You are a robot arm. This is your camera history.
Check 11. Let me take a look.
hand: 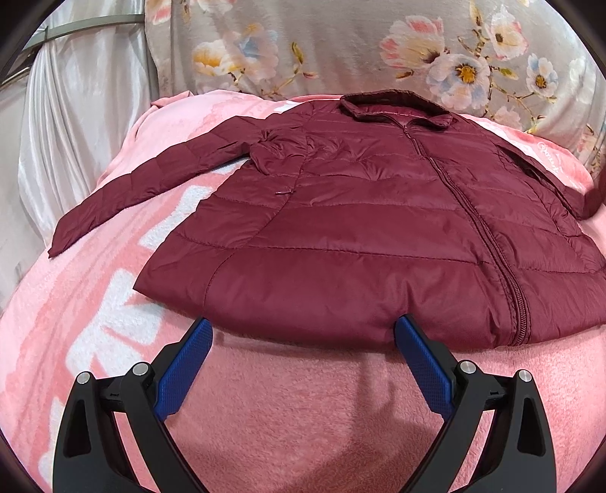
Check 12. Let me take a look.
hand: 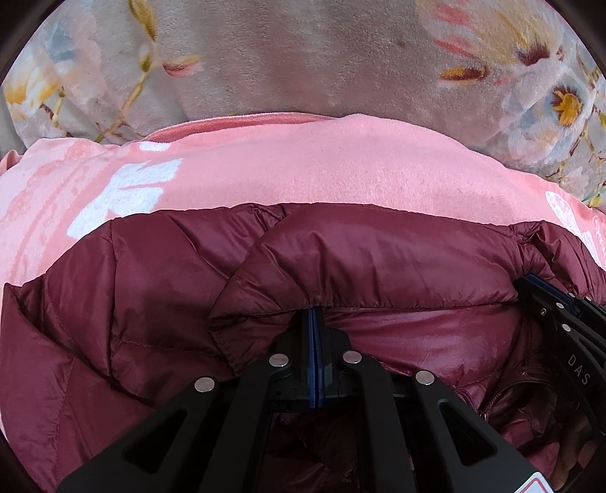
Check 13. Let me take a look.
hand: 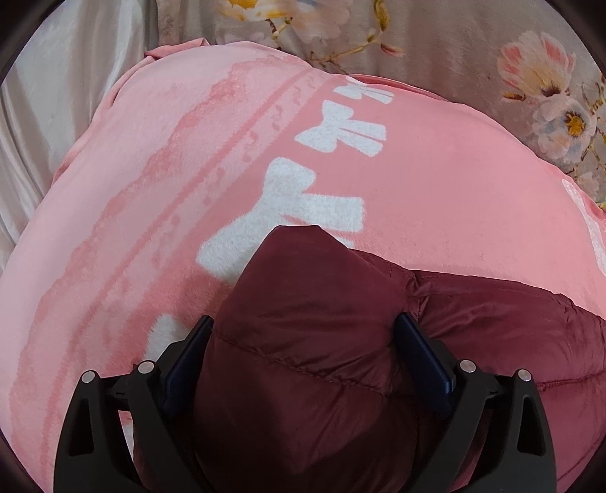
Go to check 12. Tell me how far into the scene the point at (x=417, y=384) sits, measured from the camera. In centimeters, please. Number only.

6.0

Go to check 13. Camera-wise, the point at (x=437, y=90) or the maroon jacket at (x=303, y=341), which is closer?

maroon jacket at (x=303, y=341)

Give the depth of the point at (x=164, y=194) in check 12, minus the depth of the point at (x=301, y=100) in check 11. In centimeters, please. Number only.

-42.8

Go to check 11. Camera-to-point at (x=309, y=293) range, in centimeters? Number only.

11.6

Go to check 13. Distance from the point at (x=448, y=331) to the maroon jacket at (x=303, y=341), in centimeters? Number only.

8.2

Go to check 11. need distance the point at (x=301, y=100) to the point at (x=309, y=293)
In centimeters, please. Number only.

64.2

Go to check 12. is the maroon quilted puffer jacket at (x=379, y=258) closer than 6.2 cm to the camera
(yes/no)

no

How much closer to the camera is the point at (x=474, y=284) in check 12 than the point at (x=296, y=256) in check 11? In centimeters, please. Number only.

4.3

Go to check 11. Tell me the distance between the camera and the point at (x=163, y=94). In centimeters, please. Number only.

48.5

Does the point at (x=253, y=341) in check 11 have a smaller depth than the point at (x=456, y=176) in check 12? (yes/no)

yes

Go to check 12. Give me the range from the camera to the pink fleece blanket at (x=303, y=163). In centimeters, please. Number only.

15.4

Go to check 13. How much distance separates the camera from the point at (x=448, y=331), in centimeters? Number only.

10.7

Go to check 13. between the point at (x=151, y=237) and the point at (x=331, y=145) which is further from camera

point at (x=331, y=145)

